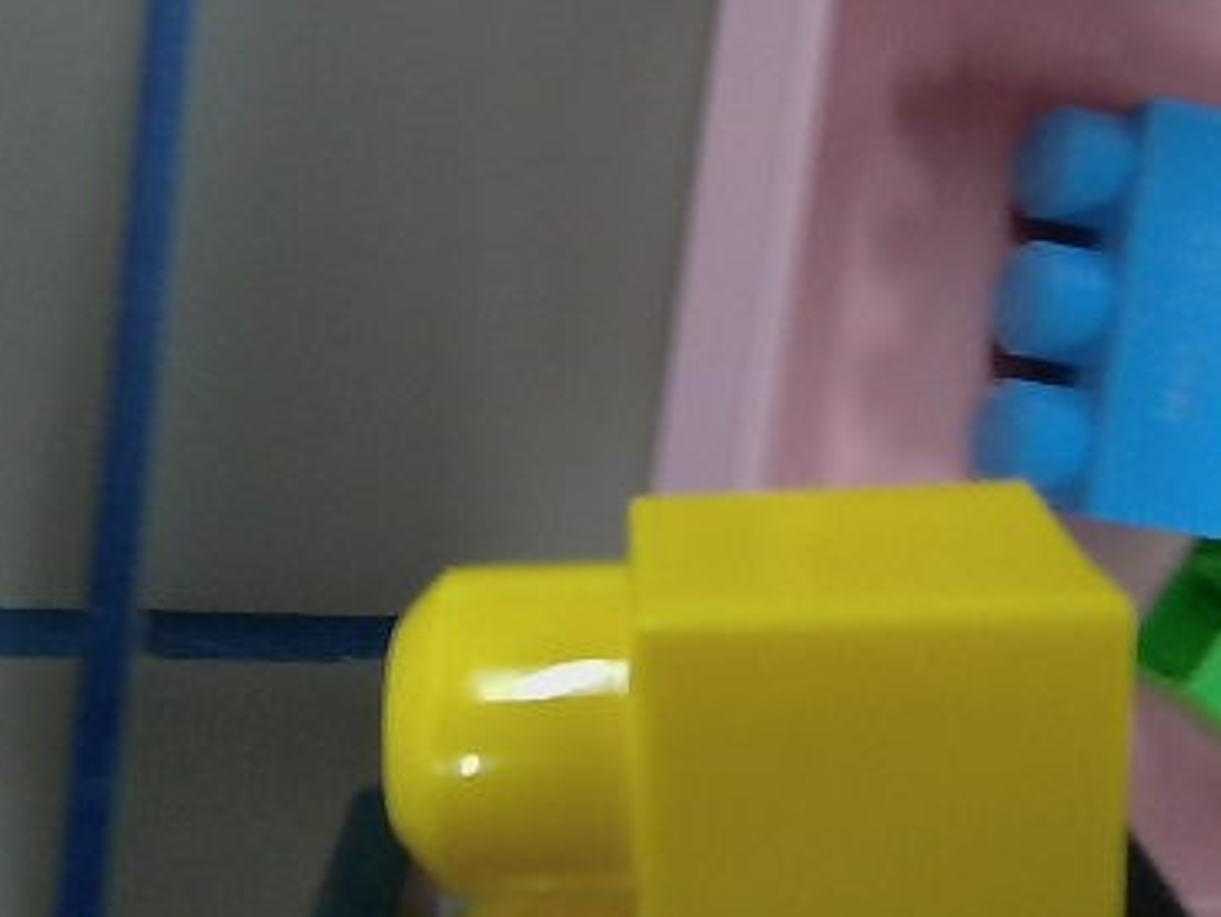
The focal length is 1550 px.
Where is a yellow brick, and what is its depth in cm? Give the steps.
Pixel: (794, 778)
Opposite edges: (386, 789), (1125, 789)
Size in the image = 1125 - 386 = 739 px
Real size ≈ 6.1 cm
Depth = focal length * real size / size in the image = 1550 * 6.1 / 739 = 12.8 cm
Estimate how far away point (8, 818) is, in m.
0.327
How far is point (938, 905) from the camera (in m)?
0.125
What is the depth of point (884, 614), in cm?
12.1
